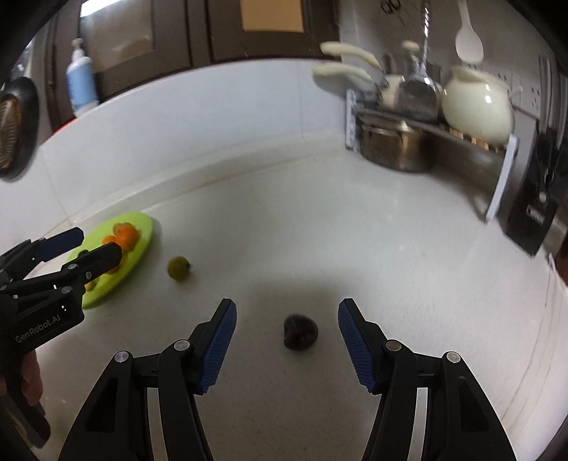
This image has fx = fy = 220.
The dark fruit is roughly 3 cm across.
From the viewpoint of this photo, the dark fruit is 16 cm away.
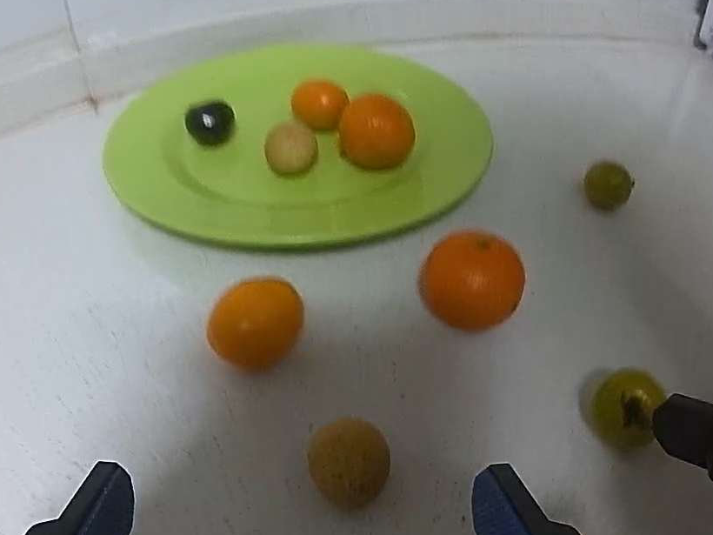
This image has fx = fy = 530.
From the viewpoint of this photo, the green plate is 25 cm away.
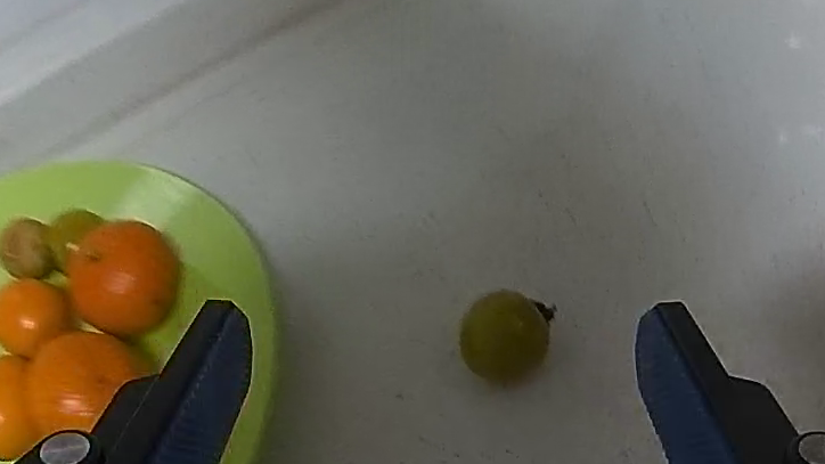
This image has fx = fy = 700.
From the viewpoint of this photo, the green fruit is 20 cm away.
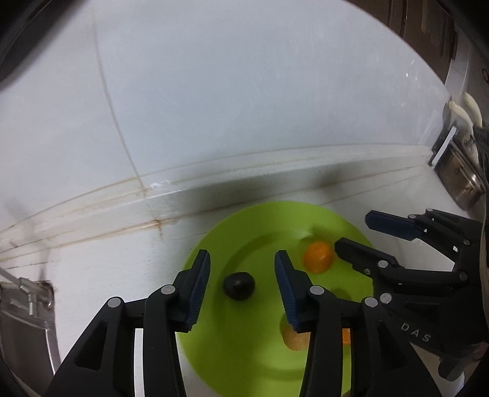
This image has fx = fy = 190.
From the viewpoint of this photo, the small dark round fruit is 15 cm away.
